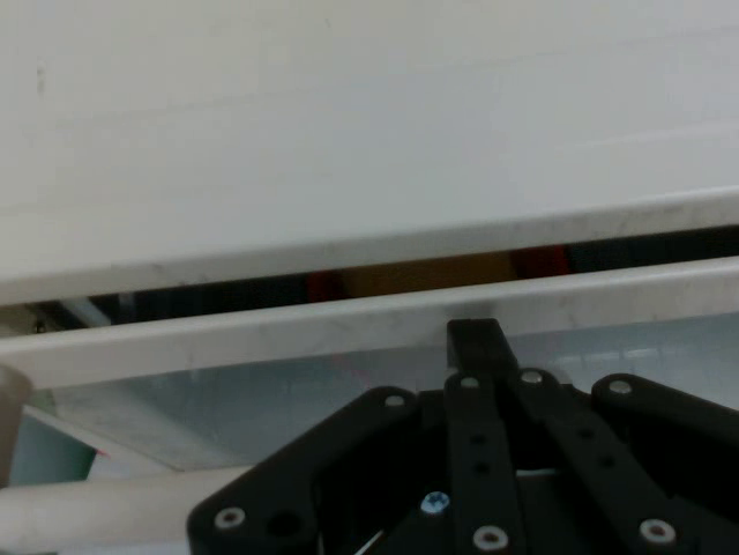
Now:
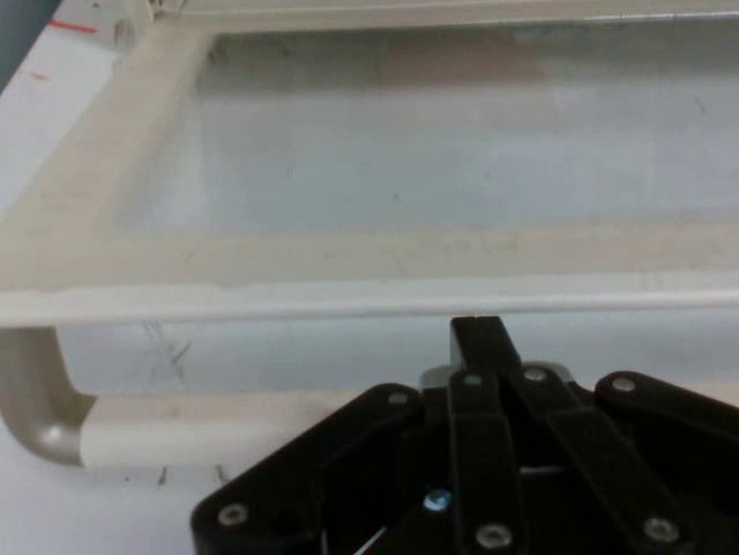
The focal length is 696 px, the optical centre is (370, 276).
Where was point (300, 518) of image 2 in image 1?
on the gripper
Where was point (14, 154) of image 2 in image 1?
out of view
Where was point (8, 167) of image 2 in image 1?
out of view
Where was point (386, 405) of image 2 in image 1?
on the gripper
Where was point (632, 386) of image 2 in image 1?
on the gripper
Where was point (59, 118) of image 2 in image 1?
out of view
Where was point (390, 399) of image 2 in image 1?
on the gripper
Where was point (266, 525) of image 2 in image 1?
on the gripper
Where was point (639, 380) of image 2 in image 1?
on the gripper
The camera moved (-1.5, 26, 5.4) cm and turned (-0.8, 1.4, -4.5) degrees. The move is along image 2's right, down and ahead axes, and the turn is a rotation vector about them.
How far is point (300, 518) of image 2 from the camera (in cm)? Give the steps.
Match in image 1: it moves with the camera, so can't triangulate
Estimated depth ≈ 10.5 cm
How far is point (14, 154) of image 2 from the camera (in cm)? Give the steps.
Match in image 1: out of view, so can't triangulate
Estimated depth ≈ 39.6 cm
